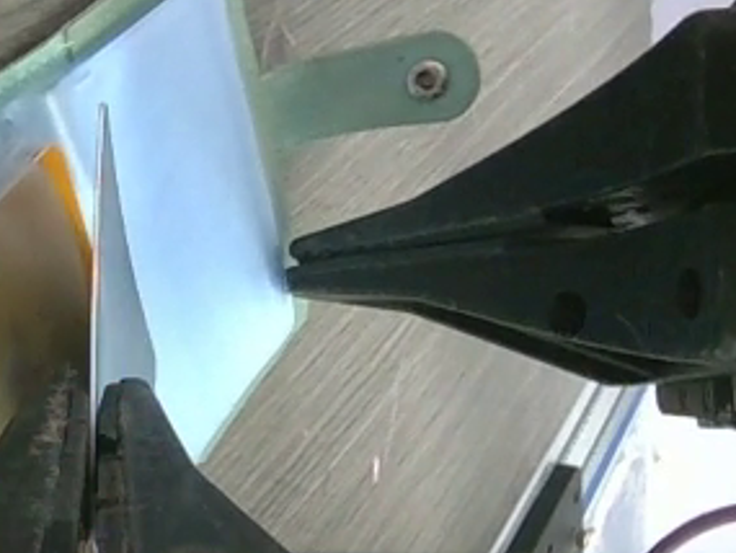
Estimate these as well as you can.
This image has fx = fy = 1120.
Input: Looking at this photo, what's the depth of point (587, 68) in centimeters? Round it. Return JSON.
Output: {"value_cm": 52}
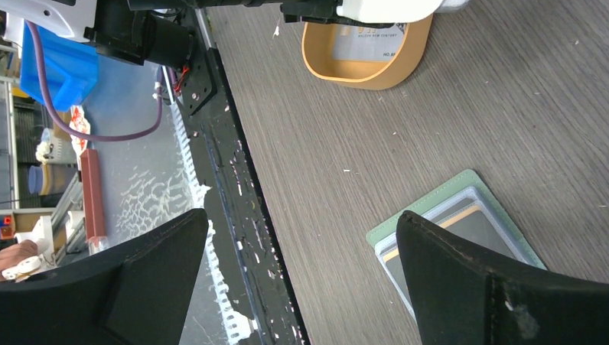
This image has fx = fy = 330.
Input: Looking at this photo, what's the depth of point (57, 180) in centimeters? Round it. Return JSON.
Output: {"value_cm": 310}
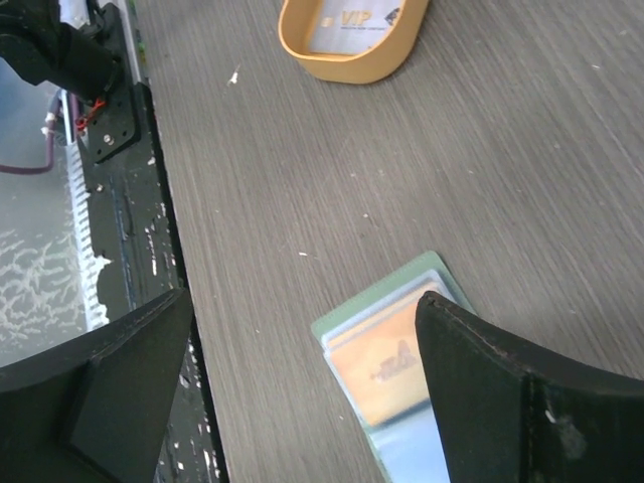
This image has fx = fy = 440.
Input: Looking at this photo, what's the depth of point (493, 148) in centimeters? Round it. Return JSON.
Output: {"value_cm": 29}
